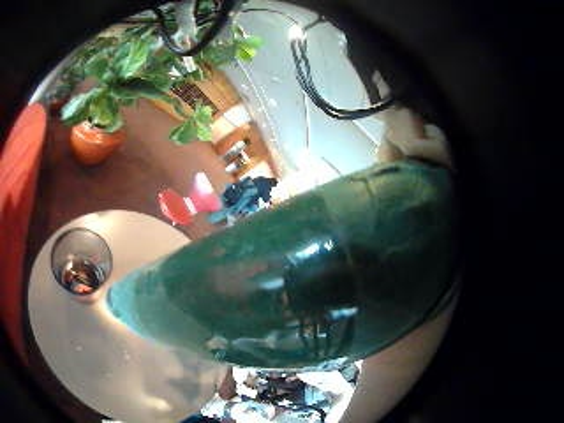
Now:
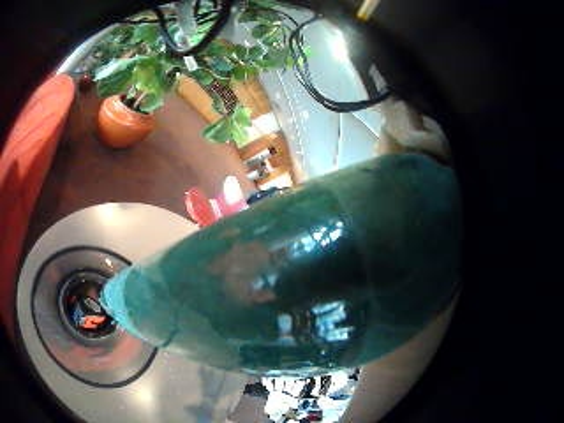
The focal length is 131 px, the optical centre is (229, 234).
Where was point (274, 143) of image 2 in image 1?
[247, 134]
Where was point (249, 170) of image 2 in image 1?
[226, 163]
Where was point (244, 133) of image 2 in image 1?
[208, 130]
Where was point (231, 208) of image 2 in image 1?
[207, 204]
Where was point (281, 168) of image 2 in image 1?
[257, 157]
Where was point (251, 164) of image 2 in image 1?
[227, 158]
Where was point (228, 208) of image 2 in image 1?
[203, 204]
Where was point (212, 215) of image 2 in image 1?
[187, 212]
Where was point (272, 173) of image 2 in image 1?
[249, 163]
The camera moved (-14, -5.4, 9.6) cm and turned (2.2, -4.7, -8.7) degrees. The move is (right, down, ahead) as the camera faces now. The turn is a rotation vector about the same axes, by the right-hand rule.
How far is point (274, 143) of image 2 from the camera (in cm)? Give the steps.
Match in image 1: (247, 134)
Lens distortion: too large to triangulate
Depth ≈ 560.5 cm
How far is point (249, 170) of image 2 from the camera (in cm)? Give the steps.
Match in image 1: (226, 163)
Lens distortion: small
Corrected for the turn = (226, 163) rotated by (-2.2, 4.7, 8.7) degrees = (247, 170)
Disparity in x = 247 - 249 = -2 px, too small to triangulate
Depth ≈ 647.3 cm
